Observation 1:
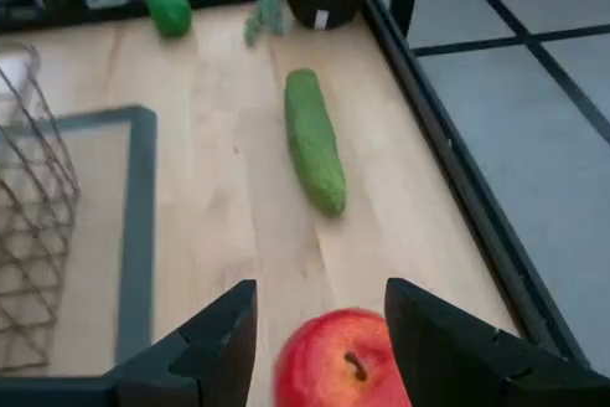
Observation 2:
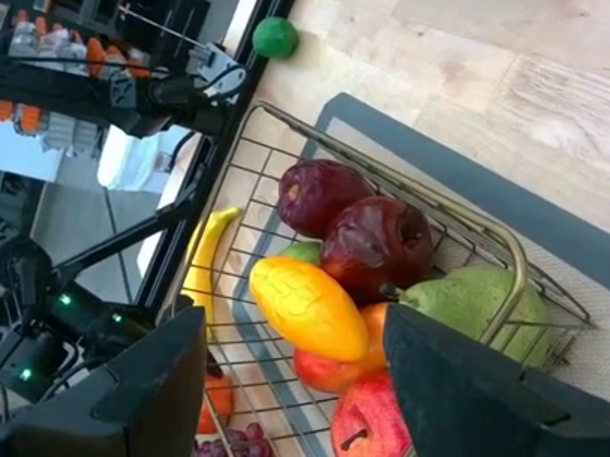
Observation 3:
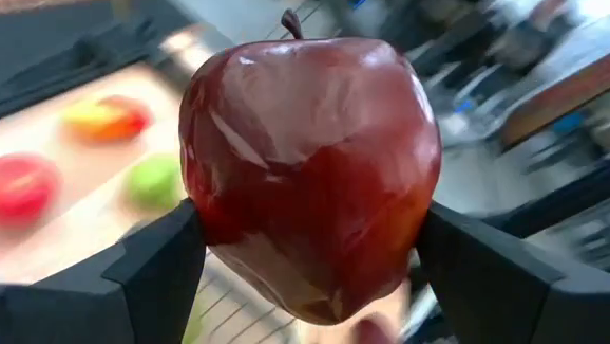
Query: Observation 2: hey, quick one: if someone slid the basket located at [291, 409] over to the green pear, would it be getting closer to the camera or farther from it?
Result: closer
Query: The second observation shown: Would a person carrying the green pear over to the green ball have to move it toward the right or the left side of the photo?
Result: left
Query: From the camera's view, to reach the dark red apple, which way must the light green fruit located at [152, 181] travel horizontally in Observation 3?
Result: right
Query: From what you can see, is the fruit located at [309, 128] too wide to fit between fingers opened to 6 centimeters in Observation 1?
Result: no
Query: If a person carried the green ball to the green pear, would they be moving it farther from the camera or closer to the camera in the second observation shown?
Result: closer
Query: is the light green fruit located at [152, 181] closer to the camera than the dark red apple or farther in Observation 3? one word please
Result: farther
